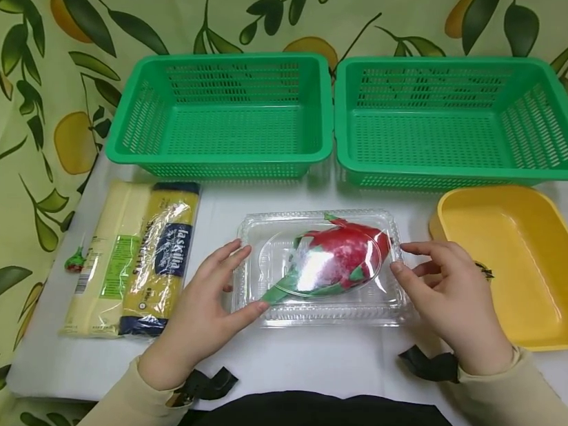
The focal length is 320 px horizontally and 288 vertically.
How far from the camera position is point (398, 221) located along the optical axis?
21.15 inches

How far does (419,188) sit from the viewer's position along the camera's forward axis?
1.848 feet

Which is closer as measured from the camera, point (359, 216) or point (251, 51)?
point (359, 216)

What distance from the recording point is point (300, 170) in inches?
21.87

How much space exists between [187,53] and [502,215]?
61.0 cm

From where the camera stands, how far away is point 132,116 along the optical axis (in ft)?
1.80

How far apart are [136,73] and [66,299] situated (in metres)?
0.44

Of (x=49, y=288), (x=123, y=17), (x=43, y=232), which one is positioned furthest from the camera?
(x=123, y=17)

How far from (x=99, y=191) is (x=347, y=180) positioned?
45.3 cm

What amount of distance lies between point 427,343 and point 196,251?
373mm

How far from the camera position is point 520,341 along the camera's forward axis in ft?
1.44

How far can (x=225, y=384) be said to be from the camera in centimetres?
38.4

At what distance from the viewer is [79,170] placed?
22.30 inches

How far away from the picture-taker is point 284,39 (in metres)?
0.56

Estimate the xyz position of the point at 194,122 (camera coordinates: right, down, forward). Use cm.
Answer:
(-18.1, -20.2, 64.4)

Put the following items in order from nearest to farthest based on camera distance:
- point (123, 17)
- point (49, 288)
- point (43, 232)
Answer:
point (43, 232) → point (49, 288) → point (123, 17)

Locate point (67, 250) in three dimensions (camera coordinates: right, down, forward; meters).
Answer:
(-0.357, 0.069, 0.512)

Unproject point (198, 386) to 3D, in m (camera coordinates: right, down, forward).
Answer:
(-0.103, 0.232, 0.375)

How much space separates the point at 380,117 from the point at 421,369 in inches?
19.16

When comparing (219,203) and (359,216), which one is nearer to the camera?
(359,216)

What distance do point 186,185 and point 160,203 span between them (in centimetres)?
5.6

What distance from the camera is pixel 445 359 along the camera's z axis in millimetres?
376

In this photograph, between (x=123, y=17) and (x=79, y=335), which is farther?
(x=123, y=17)
